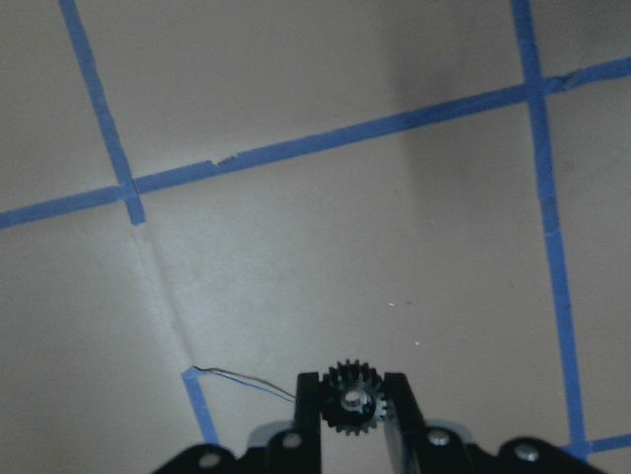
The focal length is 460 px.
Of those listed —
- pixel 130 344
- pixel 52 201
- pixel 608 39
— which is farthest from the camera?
pixel 130 344

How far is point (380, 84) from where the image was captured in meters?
0.26

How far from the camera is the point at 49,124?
0.27 meters

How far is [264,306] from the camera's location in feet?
0.97

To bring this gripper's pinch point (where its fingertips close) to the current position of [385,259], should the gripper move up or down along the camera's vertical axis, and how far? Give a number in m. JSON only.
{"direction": "up", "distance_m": 0.045}

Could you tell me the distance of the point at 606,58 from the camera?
10.03 inches

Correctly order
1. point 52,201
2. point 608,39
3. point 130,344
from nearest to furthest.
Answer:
point 608,39 → point 52,201 → point 130,344

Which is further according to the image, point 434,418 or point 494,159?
point 434,418

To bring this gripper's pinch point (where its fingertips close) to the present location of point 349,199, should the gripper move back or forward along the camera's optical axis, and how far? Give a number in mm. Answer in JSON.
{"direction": "forward", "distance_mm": 117}

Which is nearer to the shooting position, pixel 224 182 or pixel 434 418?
pixel 224 182

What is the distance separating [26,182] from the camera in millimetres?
281

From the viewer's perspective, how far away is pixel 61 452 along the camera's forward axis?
326 millimetres

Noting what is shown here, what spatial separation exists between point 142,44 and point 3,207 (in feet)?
0.45

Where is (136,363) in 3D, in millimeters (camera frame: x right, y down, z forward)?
(-121, 84, 308)

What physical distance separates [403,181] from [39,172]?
0.727 feet

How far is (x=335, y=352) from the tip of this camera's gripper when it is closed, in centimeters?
14.3

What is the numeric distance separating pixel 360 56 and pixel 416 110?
0.04 meters

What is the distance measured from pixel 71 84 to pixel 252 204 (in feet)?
0.41

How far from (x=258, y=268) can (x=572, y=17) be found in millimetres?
229

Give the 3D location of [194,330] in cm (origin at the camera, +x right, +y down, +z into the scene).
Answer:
(-8.0, 6.0, 30.1)

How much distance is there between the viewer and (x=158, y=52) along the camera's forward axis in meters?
0.26

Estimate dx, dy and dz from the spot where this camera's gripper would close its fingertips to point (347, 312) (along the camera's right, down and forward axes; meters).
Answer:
(0.008, -0.010, 0.135)

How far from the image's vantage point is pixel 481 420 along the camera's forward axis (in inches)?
12.29

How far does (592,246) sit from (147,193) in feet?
0.90

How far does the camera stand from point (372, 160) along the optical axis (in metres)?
0.27

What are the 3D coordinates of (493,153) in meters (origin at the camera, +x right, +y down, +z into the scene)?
(0.104, -0.050, 0.269)
